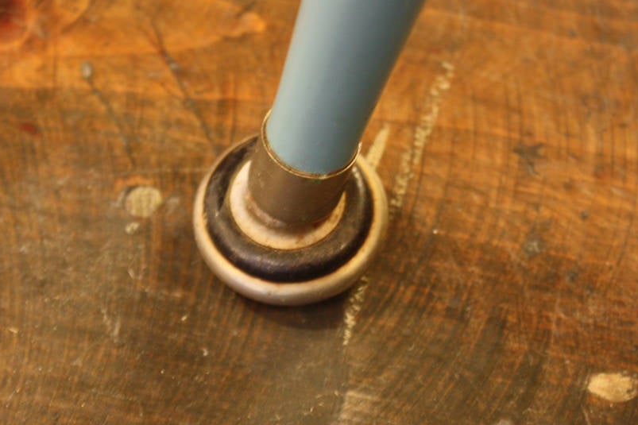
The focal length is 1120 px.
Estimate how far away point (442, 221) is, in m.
0.276
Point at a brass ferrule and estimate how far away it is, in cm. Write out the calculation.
Location: (292, 187)
Opposite edges: (248, 170), (337, 204)
Span in pixels = sqrt((337 - 248)^2 + (204 - 170)^2) = 95 px
Actual span ≈ 2.1 cm
Depth = focal length * actual span / span in pixels = 1120 * 2.1 / 95 = 24.8 cm
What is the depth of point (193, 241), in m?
0.271
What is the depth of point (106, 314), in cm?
26.1
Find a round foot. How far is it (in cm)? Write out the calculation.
Location: (285, 245)
Opposite edges: (195, 224), (378, 245)
Span in pixels = sqrt((378 - 195)^2 + (245 - 224)^2) = 184 px
Actual span ≈ 4.3 cm
Depth = focal length * actual span / span in pixels = 1120 * 4.3 / 184 = 26.2 cm
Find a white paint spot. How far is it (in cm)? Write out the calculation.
Location: (420, 137)
Opposite edges: (391, 211), (450, 63)
Span in pixels = sqrt((450 - 391)^2 + (211 - 63)^2) = 159 px
Actual span ≈ 4.0 cm
Depth = focal length * actual span / span in pixels = 1120 * 4.0 / 159 = 28.2 cm
